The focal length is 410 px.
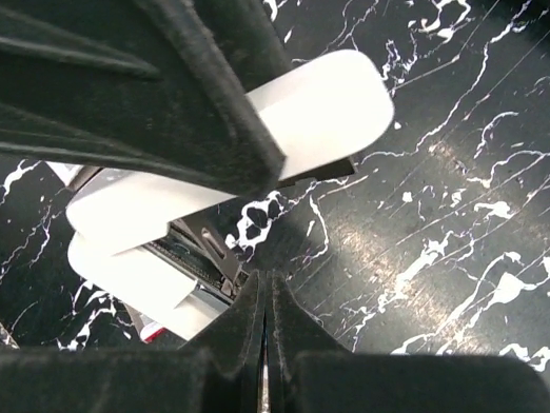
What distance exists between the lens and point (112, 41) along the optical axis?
0.076 m

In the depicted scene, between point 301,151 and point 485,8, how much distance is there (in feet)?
0.870

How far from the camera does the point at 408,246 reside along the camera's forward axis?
0.258 m

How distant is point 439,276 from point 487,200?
56mm

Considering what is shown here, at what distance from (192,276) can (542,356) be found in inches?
8.50

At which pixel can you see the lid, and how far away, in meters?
(321, 107), 0.090 meters

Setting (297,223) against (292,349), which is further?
(297,223)

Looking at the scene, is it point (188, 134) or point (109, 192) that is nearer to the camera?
point (188, 134)

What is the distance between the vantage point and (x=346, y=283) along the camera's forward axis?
25.8cm

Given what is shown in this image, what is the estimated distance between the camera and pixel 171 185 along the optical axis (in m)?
0.111

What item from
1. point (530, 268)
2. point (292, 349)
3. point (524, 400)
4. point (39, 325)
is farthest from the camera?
point (39, 325)

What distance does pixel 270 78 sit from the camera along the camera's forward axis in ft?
0.377

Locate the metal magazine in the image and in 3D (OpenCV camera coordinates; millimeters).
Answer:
[196,254], at (-28, 17, 144)

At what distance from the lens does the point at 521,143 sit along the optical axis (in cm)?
26.3

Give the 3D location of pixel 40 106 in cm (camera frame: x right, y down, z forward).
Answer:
(-4.9, -2.1, 8.6)

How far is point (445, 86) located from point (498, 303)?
14.3cm

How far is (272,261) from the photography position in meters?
0.268

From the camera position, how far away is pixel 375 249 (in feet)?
0.856

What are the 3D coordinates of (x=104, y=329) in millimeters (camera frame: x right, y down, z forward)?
(-115, 83, 273)
